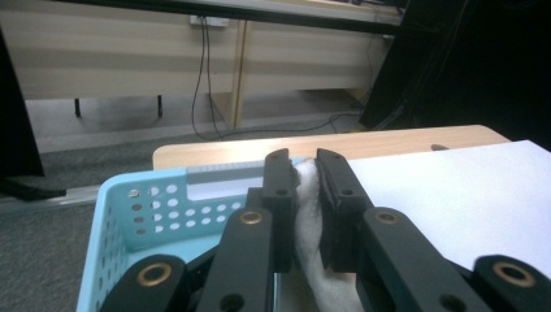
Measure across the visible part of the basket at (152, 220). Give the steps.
Actual span ≈ 15.3 cm
Edges: (88, 253), (258, 161)
Span in pixels = √((258 - 88)² + (253 - 161)²) = 193 px
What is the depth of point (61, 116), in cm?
145.3
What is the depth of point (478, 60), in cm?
123.5
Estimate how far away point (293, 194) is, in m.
0.083
